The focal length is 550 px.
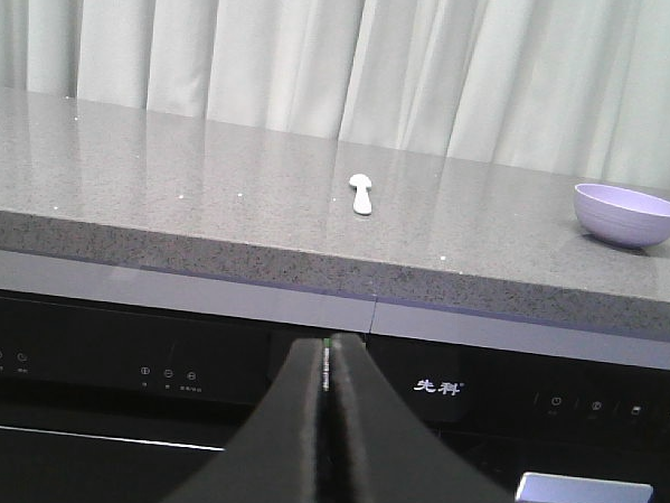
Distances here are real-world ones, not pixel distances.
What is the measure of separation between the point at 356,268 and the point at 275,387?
45.5 cm

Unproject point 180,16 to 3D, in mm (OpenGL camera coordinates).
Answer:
(-291, 444, -1041)

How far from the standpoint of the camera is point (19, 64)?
1109 mm

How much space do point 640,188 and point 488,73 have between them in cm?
39.4

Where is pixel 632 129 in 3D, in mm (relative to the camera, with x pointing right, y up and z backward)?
(614, 253, -1169)

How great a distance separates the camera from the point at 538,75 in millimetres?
1128

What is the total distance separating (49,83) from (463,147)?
2.756 feet

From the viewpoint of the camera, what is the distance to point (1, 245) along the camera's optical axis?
528mm

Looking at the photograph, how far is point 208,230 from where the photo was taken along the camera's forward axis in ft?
1.805

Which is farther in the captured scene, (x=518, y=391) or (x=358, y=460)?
(x=518, y=391)

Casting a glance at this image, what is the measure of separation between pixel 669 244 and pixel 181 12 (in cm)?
90.2

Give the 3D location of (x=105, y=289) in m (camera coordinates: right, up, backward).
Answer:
(-0.229, -0.038, -0.557)

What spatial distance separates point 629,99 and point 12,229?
1.138 m

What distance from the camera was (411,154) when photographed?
3.647 feet

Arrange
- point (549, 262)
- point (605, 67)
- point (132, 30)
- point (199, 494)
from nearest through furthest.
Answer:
point (199, 494)
point (549, 262)
point (132, 30)
point (605, 67)

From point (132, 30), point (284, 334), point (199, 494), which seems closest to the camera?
point (199, 494)

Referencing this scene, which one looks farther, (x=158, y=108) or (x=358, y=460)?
(x=158, y=108)

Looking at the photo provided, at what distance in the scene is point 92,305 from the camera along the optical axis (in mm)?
563

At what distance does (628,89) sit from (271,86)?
0.723 metres

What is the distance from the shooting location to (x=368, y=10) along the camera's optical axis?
3.410 ft

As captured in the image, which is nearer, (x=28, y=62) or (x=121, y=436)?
(x=121, y=436)

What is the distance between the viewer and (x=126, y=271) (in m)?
0.549

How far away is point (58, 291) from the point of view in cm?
55.5
